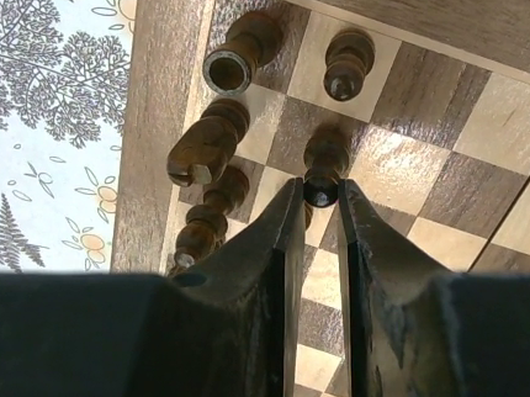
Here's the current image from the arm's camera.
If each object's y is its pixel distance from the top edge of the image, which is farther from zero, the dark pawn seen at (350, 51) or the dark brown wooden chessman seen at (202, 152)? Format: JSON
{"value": "the dark brown wooden chessman"}
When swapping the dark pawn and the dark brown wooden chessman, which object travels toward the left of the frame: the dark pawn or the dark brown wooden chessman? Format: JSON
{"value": "the dark pawn"}
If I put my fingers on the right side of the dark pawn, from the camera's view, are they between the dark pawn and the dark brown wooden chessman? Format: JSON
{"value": "no"}
